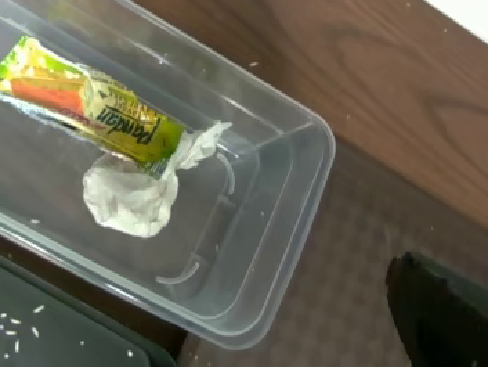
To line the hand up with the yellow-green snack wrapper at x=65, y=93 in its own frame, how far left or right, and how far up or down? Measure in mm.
left by 79 millimetres, down by 44 millimetres

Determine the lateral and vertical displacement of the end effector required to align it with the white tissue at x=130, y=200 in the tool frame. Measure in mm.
left by 34 millimetres, down by 100 millimetres

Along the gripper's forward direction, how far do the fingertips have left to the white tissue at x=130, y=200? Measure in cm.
16.4 centimetres

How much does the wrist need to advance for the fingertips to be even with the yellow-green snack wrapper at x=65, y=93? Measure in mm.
206 millimetres

